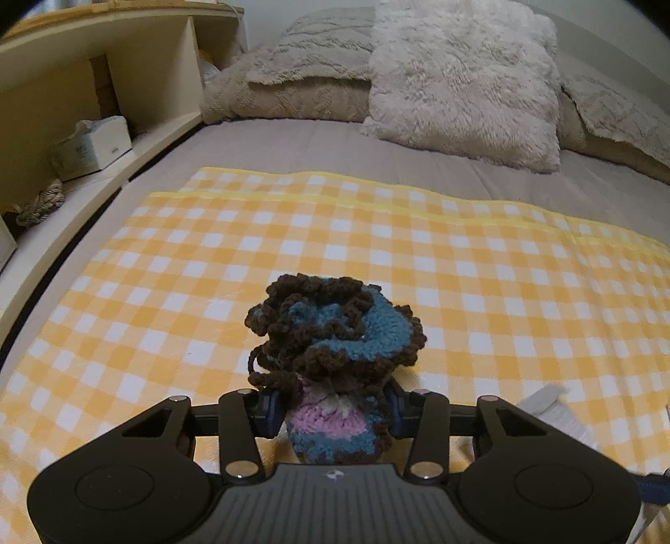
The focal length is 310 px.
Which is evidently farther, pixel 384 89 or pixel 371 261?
pixel 384 89

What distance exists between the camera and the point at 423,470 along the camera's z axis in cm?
6.2

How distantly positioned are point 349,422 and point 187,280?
0.187 m

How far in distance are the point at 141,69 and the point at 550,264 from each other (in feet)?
2.763

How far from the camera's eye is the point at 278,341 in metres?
0.123

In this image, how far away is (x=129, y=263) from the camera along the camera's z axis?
0.246m

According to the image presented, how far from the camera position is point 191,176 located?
0.363 m

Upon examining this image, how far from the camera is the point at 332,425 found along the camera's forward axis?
0.377 ft

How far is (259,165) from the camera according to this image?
387 millimetres

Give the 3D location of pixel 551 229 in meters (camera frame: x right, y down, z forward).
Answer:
(0.250, -0.087, 0.290)

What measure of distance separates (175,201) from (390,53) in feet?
1.356

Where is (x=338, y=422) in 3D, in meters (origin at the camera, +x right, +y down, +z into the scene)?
(0.001, 0.045, 0.115)

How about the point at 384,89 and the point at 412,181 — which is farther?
the point at 384,89

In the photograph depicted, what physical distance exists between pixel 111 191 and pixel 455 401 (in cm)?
46.9

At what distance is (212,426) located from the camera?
0.094 m

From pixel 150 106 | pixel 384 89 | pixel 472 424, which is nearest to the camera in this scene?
pixel 472 424

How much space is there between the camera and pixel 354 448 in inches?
4.32

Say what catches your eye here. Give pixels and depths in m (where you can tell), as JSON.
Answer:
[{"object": "tissue box", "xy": [92, 147], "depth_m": 0.339}, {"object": "pillows", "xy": [461, 80], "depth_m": 0.363}, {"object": "shelf", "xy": [96, 105]}, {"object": "yellow checked blanket", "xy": [482, 285], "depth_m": 0.246}]
